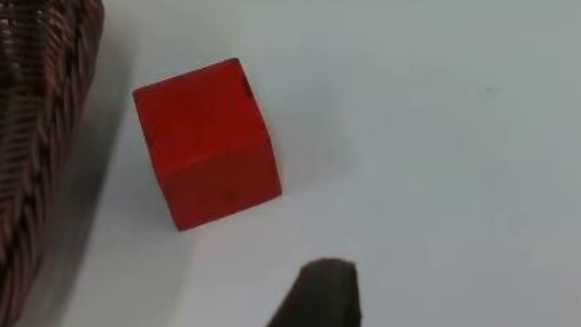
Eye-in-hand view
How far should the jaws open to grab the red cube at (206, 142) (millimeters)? The red cube at (206, 142) has a width of 49 mm.
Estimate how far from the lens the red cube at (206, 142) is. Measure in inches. Looking through the camera, the red cube at (206, 142) is about 16.2 in away.
